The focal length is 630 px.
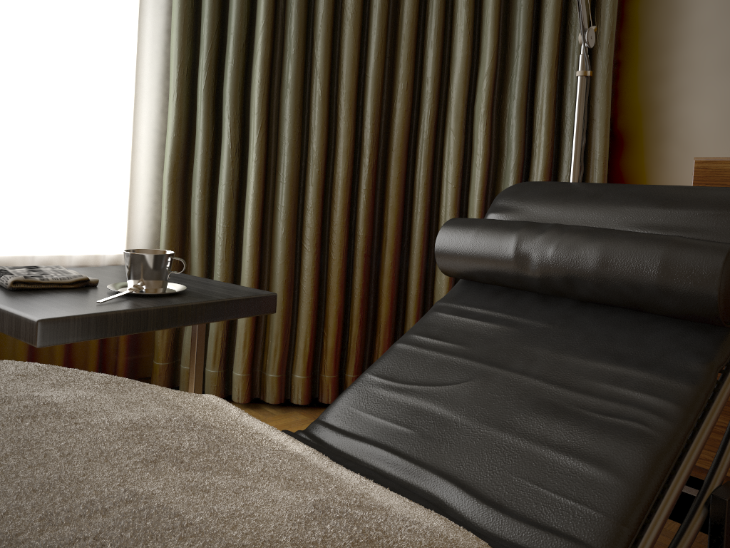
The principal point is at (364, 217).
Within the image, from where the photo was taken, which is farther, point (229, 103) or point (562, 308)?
point (229, 103)

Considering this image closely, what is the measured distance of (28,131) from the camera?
1918 millimetres

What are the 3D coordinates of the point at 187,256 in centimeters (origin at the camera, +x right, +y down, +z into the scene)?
(-63, 14, 223)

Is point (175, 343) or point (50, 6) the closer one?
point (50, 6)

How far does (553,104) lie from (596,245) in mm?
1126

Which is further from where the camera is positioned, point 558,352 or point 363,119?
point 363,119

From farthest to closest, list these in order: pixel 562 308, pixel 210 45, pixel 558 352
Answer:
pixel 210 45 → pixel 562 308 → pixel 558 352

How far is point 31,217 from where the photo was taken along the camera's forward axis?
6.32 ft

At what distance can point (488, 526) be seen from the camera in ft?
2.70

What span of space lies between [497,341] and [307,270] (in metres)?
1.06

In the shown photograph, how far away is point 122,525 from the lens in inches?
15.9

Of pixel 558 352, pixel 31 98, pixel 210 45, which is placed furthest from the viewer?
pixel 210 45

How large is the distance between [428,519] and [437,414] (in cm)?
43

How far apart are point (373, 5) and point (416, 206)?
698mm

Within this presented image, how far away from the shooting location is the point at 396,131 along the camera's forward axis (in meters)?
2.16

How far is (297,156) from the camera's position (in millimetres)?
2117

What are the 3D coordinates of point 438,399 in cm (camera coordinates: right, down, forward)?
(13, 31, 107)

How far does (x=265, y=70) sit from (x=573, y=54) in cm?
103

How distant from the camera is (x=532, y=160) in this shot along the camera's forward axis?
2.12 metres

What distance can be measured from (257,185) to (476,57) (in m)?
0.88

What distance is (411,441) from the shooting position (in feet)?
3.28

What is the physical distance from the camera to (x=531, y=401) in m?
1.00

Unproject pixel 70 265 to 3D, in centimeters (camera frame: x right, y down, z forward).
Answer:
(-95, 16, 202)
